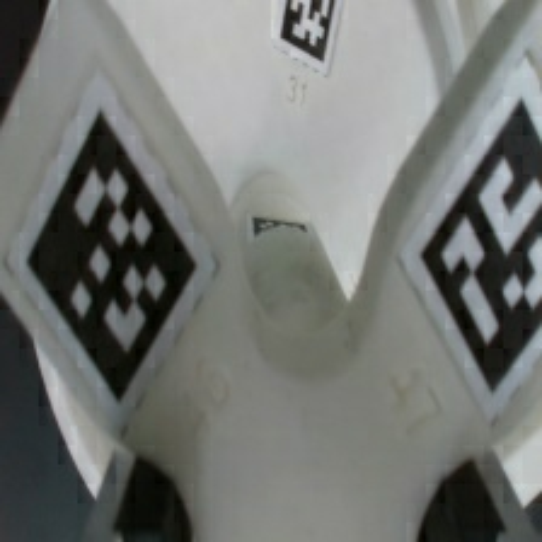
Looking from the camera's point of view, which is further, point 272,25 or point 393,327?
point 272,25

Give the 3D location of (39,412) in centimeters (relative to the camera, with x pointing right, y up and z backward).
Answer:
(-11.1, -3.9, -18.2)

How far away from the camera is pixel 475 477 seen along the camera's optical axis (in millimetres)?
68

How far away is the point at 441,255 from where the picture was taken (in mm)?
60

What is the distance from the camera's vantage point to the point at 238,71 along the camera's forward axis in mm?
165

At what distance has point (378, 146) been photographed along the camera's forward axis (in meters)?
0.177

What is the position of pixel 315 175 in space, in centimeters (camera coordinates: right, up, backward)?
(1.9, 2.4, -17.6)

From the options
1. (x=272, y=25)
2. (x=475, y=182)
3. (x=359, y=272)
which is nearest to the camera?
(x=475, y=182)

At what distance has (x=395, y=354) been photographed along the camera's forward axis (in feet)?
0.209

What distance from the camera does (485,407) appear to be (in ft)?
0.216

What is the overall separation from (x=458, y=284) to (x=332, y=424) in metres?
0.024

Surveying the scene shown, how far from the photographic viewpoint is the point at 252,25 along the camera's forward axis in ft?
0.533

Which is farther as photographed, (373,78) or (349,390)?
(373,78)

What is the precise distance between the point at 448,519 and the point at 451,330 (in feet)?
0.065

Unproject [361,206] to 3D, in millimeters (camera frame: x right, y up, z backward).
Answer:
(41, 16, -181)

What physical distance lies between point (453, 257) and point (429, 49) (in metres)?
0.128

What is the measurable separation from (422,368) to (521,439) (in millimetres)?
154

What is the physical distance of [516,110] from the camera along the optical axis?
0.057 meters

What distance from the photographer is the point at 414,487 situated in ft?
0.227

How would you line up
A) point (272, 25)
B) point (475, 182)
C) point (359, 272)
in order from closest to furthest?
point (475, 182)
point (272, 25)
point (359, 272)

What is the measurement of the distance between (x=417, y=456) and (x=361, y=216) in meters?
0.120

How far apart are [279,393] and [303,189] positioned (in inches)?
4.60

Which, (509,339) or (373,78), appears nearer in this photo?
(509,339)
